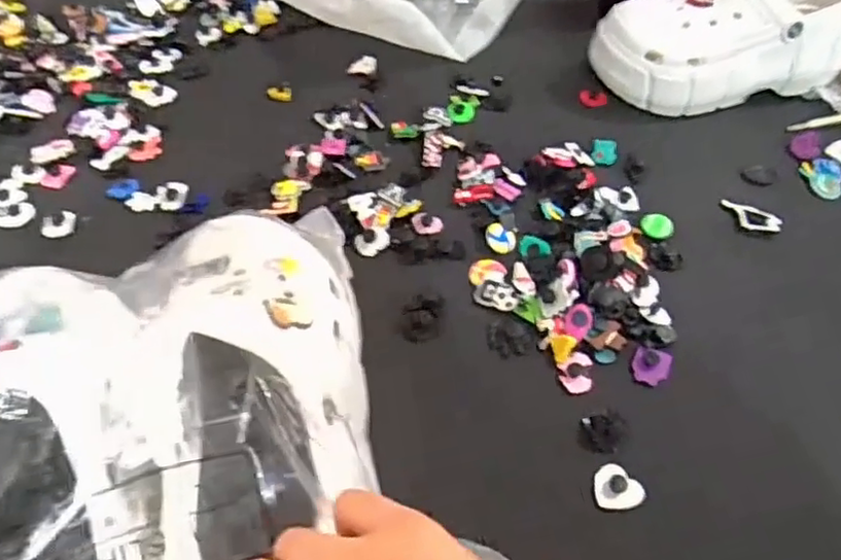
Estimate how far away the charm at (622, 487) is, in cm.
40.3
